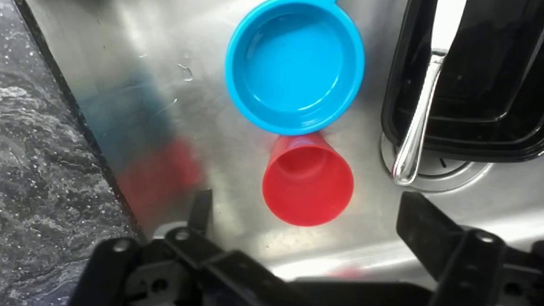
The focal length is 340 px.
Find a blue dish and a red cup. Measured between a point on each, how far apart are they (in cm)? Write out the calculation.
Blue dish: at (295, 57), depth ≈ 32.0 cm
Red cup: at (308, 177), depth ≈ 35.5 cm
Difference across the image ≈ 11.5 cm
Depth difference = 35.5 − 32.0 = 3.5 cm
Total distance = √(difference across the image² + depth difference²) = √(11.5² + 3.5²) = 12.0 cm
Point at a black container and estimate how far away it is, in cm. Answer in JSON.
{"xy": [486, 129], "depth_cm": 32.2}
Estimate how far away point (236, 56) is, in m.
0.295
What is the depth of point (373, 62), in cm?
32.2
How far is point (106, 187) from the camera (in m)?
0.247
